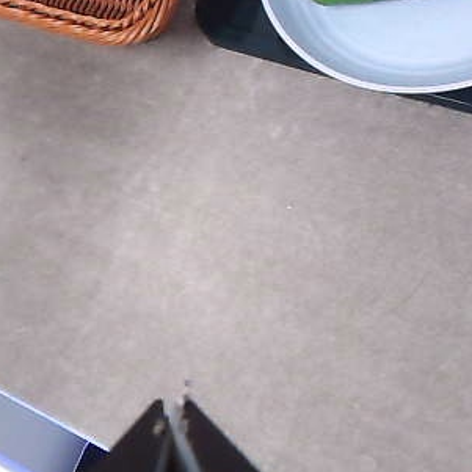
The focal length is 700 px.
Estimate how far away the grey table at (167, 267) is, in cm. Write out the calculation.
True span ≈ 24.8 cm
Opposite edges: (105, 442), (243, 57)
Apparent span = √((243 - 105)² + (442 - 57)²) = 409 px
Distance from the camera = focal length · true span / apparent span = 700 · 24.8 / 409 = 42.4 cm
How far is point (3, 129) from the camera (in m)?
0.489
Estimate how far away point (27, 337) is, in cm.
45.1
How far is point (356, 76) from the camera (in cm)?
38.4
